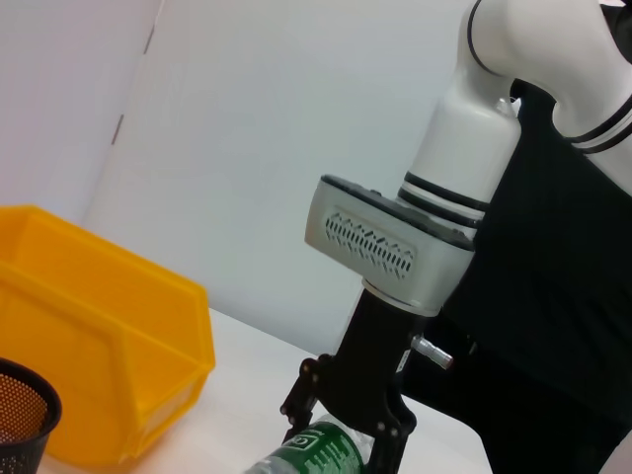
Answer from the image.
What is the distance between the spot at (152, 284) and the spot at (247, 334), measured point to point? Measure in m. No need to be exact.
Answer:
0.30 m
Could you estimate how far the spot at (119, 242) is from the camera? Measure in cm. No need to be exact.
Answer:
86 cm
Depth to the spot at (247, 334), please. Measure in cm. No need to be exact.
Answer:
81 cm
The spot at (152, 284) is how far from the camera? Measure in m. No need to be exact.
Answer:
0.52 m
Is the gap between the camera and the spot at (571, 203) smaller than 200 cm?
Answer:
yes
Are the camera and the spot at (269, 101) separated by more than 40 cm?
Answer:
yes
